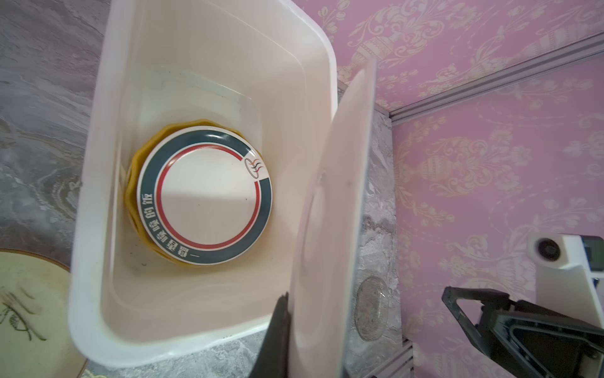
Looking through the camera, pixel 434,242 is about 67.6 centimetres away.
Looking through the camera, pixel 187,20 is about 24.0 centimetres away.
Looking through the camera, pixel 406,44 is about 49.1 centimetres away.
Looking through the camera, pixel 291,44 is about 29.2 centimetres away.
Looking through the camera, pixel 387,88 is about 65.8 centimetres away.
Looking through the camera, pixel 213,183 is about 31.1 centimetres away.
